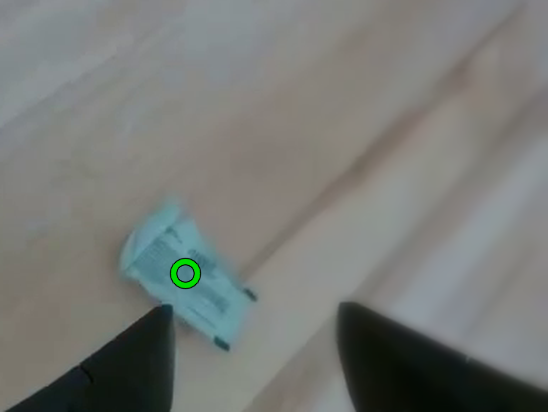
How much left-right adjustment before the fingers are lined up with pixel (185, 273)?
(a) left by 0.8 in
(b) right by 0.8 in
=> a
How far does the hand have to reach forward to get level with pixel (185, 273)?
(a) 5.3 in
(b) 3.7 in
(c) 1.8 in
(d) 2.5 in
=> d
